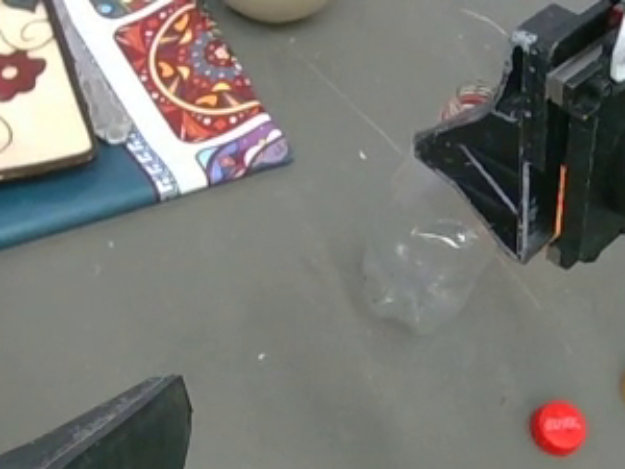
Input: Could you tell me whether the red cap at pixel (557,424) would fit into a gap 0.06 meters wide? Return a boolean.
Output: true
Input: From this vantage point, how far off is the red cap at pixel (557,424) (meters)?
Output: 0.457
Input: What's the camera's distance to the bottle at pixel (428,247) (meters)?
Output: 0.480
